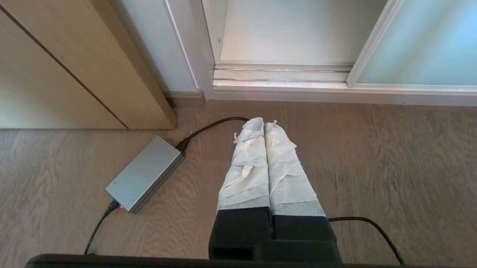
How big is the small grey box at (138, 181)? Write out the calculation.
True span ≈ 20.6 cm
Opposite edges: (119, 202), (172, 146)
Span in the image = √((172 - 119)² + (202 - 146)²) = 77 px
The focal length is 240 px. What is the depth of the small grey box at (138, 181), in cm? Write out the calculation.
Distance from the camera = focal length × true span / span in the image = 240 × 20.6 / 77 = 64.2 cm
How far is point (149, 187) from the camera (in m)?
0.674
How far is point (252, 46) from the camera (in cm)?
85.2
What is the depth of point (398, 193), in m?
0.693
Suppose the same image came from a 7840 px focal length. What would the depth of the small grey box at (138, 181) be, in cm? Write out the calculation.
Distance from the camera = focal length × true span / span in the image = 7840 × 20.6 / 77 = 2097.5 cm
